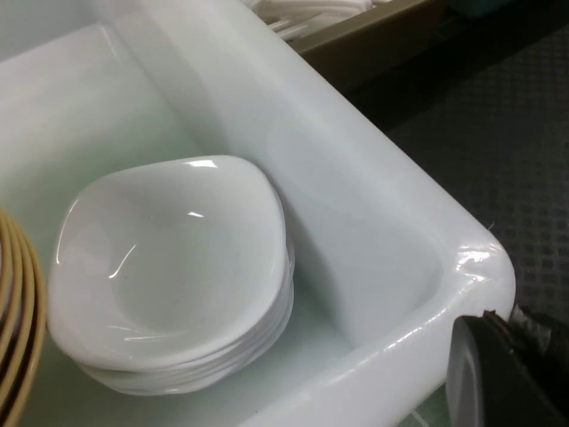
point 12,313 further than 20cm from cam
yes
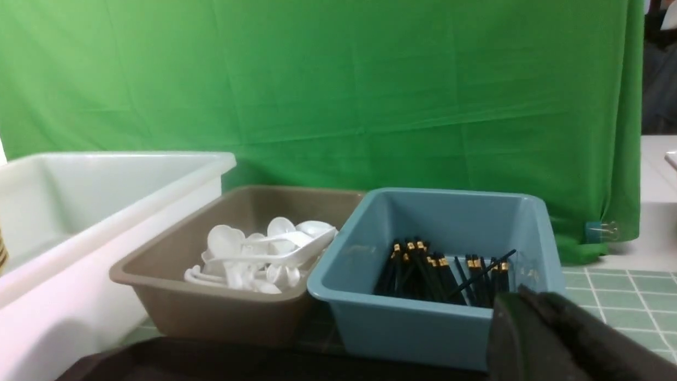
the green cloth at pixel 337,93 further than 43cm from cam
yes
